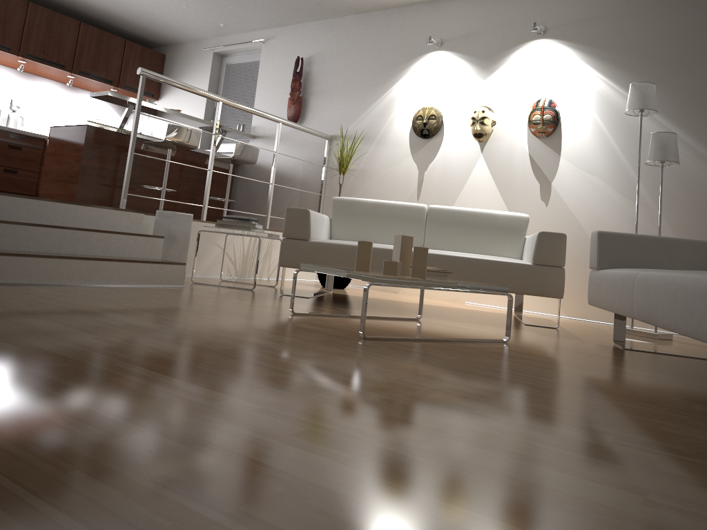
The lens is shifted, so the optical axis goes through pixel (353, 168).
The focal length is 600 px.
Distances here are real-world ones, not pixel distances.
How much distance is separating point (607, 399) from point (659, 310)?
518 mm

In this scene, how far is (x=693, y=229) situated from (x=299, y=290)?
2.87 metres

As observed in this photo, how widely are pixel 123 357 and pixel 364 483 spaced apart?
93 centimetres

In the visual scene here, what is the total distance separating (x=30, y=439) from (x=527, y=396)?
1211mm

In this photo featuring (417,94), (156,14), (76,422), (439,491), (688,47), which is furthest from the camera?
(156,14)

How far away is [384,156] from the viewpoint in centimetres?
587

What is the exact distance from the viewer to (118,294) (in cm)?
302

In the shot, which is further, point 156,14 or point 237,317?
point 156,14

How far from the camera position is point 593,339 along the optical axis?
3310 mm

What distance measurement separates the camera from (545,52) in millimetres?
5119

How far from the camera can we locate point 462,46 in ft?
18.3

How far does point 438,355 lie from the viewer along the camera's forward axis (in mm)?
2181

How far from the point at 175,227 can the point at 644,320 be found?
3109 millimetres

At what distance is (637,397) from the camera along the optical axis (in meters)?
1.79

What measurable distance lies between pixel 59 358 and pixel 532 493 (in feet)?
3.76

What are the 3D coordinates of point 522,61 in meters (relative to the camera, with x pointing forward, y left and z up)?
(5.22, -1.46, 0.92)

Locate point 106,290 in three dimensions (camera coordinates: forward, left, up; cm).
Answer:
(315, 129, -64)

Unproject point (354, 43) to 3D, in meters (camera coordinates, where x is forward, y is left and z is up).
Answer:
(6.32, -0.01, 1.30)

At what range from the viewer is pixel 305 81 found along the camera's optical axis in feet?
21.7

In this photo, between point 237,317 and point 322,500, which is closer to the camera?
point 322,500

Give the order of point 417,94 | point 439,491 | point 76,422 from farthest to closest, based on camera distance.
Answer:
point 417,94, point 76,422, point 439,491

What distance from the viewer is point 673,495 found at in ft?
3.24

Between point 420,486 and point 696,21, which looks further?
point 696,21
